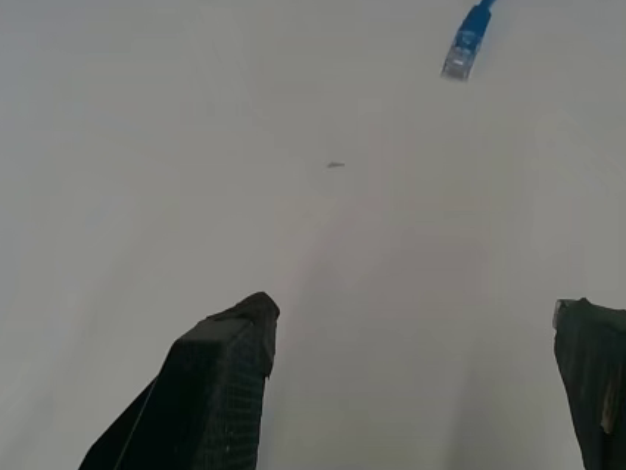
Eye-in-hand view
From this vantage point, how far off is the spot at column 508, row 254, in millimetres?
Answer: About 189 mm from the camera.
which is nearer, the spot at column 386, row 276 or the spot at column 239, row 308
Answer: The closer one is the spot at column 239, row 308.
Estimate the camera's range to the spot at column 445, row 336. I need it in millimetres.
Answer: Somewhere near 172 mm.
Which one is closer to the lens, the spot at column 420, row 47 or the spot at column 558, row 342, in this image?
Answer: Should be the spot at column 558, row 342.
is the spot at column 532, row 103 closer than 100 mm to the camera
Answer: nope
